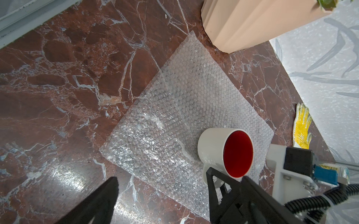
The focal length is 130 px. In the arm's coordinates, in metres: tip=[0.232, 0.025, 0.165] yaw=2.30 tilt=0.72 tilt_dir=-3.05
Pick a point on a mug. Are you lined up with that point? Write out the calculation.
Mug: pixel (211, 147)
Going straight down, the gripper lands at: (139, 147)
Offset right in the picture ≈ 0.124 m
Offset up in the picture ≈ -0.002 m
Picture right, in the arm's axes = (cos(yaw), sin(yaw)) = (cos(2.30), sin(2.30)) = (-0.666, 0.746)
Picture up, in the arm's axes = (-sin(yaw), cos(yaw)) = (-0.746, -0.666)
Move = offset right * picture right + offset up * picture up = 0.124 * (-0.666, 0.746) + (-0.002) * (-0.746, -0.666) = (-0.081, 0.094) m
Target = tip + move = (0.232, 0.025) + (-0.081, 0.094) = (0.151, 0.119) m
Distance to move = sqrt((-0.081)^2 + 0.094^2) = 0.124 m
Lined up (within 0.02 m)? 0.124 >= 0.02, so no
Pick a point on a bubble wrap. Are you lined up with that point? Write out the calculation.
Bubble wrap: pixel (184, 93)
Going straight down, the gripper lands at: (139, 147)
Offset right in the picture ≈ 0.095 m
Offset up in the picture ≈ 0.105 m
Picture right, in the arm's axes = (cos(yaw), sin(yaw)) = (cos(2.30), sin(2.30)) = (-0.666, 0.746)
Picture up, in the arm's axes = (-sin(yaw), cos(yaw)) = (-0.746, -0.666)
Move = offset right * picture right + offset up * picture up = 0.095 * (-0.666, 0.746) + 0.105 * (-0.746, -0.666) = (-0.142, 0.001) m
Target = tip + move = (0.232, 0.025) + (-0.142, 0.001) = (0.090, 0.026) m
Distance to move = sqrt((-0.142)^2 + 0.001^2) = 0.142 m
Lined up (within 0.02 m)? 0.142 >= 0.02, so no
